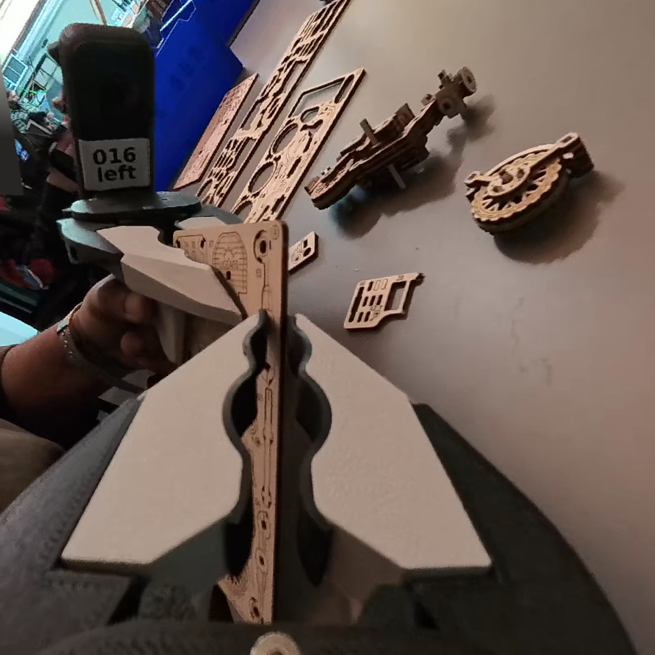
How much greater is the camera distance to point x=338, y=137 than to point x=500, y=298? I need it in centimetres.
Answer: ~16.5 centimeters.
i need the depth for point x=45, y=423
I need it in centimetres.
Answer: ~35.2 centimeters.
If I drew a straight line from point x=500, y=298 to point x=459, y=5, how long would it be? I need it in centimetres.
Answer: ~24.3 centimeters.
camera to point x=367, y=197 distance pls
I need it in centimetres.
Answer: ~28.2 centimeters.
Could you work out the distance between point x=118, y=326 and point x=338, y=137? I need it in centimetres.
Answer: ~21.6 centimeters.
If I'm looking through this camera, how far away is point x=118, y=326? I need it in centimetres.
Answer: ~25.5 centimeters.
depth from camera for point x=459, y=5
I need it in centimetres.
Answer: ~31.9 centimeters.
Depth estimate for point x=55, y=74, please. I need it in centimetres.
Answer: ~441.0 centimeters.
